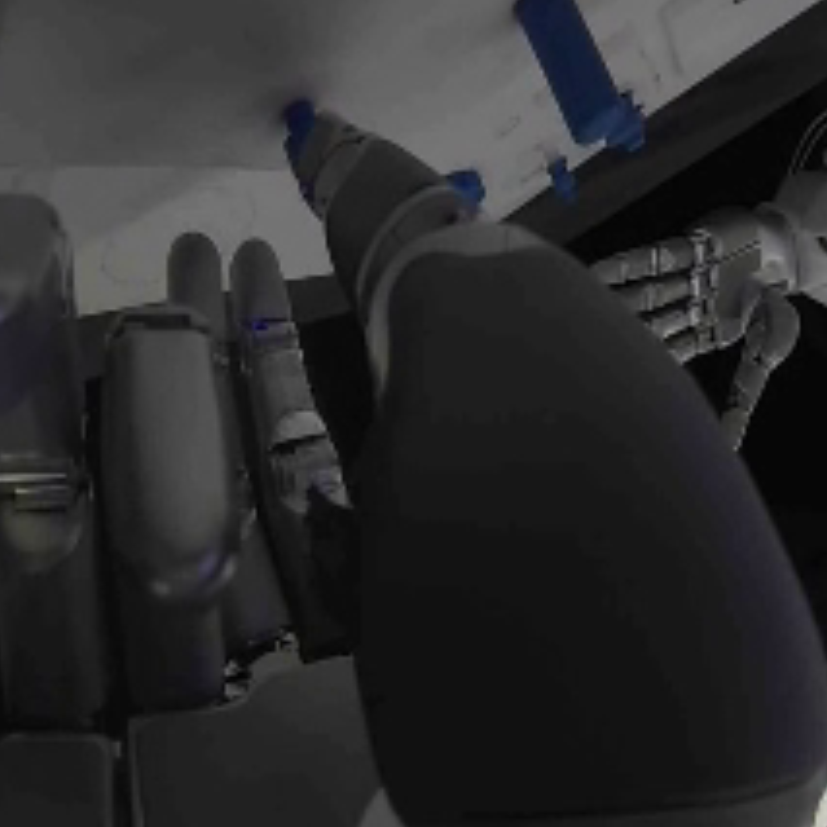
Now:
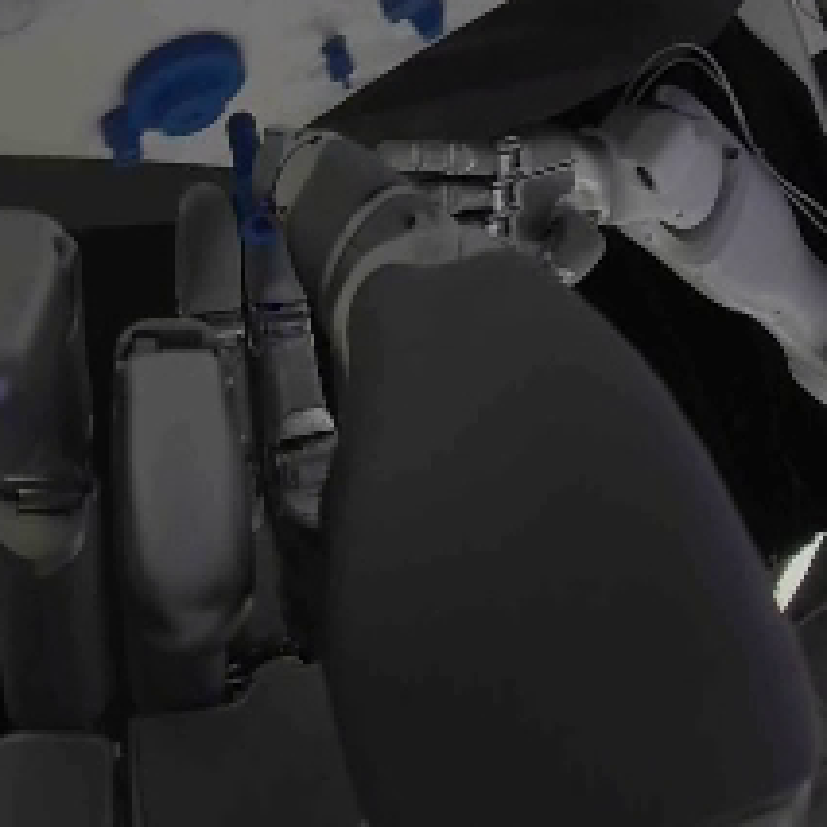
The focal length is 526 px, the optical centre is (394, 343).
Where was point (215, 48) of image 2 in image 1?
[467, 183]
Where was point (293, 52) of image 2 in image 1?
[521, 173]
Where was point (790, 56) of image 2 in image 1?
out of view
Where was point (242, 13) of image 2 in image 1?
[489, 152]
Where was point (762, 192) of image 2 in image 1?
out of view
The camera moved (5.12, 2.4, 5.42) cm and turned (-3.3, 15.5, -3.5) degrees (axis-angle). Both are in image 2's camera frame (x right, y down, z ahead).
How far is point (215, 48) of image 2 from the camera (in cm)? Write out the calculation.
Same point in image 1: (467, 183)
Lens distortion: too large to triangulate
Estimated depth ≈ 21.8 cm
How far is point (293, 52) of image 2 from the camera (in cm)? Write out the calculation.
Same point in image 1: (521, 173)
Lens distortion: too large to triangulate
Estimated depth ≈ 26.6 cm
